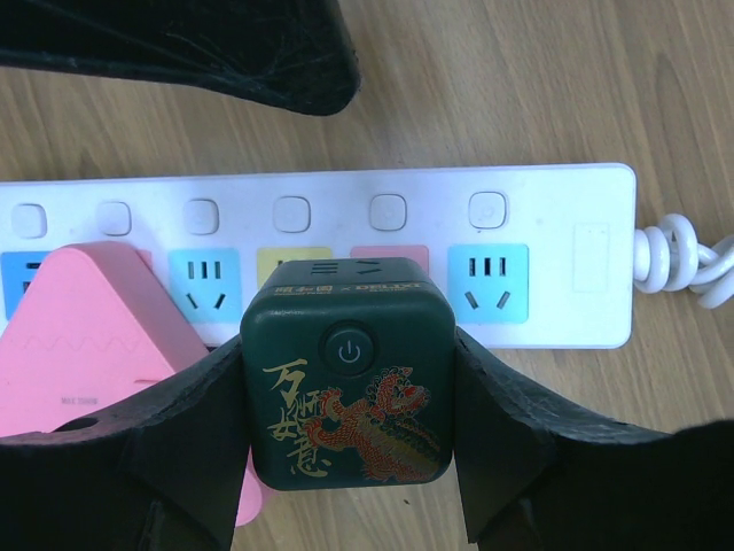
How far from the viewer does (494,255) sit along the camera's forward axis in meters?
0.190

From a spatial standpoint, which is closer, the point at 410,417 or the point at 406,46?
the point at 410,417

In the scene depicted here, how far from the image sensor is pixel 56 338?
0.182 metres

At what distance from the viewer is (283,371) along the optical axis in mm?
116

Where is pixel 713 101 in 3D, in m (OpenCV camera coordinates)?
(0.157, -0.081, 0.204)

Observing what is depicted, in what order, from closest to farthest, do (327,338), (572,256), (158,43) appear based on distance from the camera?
(158,43) → (327,338) → (572,256)

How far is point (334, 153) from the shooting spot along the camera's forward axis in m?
0.223

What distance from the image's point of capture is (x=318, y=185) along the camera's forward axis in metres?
0.195

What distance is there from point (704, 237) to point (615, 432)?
193mm

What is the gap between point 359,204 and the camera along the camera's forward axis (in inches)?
7.65

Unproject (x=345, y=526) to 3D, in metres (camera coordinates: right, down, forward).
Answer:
(-0.013, 0.132, 0.241)

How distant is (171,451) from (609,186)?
7.12 inches

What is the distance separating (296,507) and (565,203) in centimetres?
20.4

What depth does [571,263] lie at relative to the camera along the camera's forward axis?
187 millimetres

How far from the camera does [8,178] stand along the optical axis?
241 mm

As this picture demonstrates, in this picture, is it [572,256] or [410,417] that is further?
[572,256]

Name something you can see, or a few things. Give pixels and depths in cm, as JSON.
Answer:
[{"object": "dark green cube plug", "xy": [346, 396], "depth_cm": 11.8}]

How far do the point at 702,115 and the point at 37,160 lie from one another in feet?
1.086
